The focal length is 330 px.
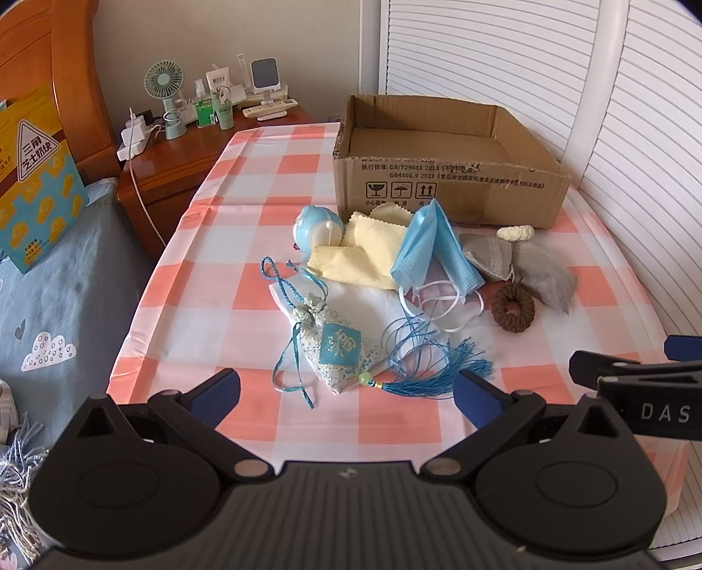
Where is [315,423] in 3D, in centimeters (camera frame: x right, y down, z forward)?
(-2.1, 8.8, 21.0)

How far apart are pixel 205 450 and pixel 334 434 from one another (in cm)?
15.5

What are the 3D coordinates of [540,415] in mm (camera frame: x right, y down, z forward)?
(56, 35, 78)

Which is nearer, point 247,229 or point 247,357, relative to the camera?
point 247,357

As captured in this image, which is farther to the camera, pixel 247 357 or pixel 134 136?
pixel 134 136

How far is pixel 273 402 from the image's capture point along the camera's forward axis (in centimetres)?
22.2

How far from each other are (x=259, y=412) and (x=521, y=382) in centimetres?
19.8

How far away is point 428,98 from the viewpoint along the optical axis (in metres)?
0.439

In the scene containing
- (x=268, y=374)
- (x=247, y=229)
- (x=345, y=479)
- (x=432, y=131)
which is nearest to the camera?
(x=345, y=479)

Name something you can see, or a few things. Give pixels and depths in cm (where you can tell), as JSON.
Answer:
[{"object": "wooden nightstand", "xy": [184, 153], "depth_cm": 61.3}, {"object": "blue face mask", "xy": [434, 245]}, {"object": "brown scrunchie", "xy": [512, 307], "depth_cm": 26.7}, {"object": "blue-white round toy", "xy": [317, 228], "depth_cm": 28.0}, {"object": "small fan", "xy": [163, 88], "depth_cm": 59.0}]

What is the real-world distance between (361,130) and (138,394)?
47.0cm

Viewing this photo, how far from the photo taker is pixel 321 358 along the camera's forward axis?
0.722 feet

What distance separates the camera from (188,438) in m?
0.067

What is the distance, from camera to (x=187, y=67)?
2.325 feet

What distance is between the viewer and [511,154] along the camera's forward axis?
41.8cm

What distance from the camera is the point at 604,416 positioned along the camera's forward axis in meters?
0.067

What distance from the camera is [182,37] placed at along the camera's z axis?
0.628 meters

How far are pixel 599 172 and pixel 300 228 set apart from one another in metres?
0.485
